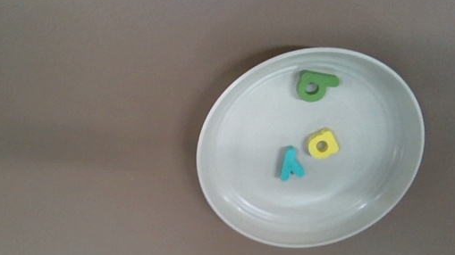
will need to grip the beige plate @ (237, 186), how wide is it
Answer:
Approx. 7.8 inches.
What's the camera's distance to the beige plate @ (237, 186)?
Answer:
Approx. 13.6 inches.
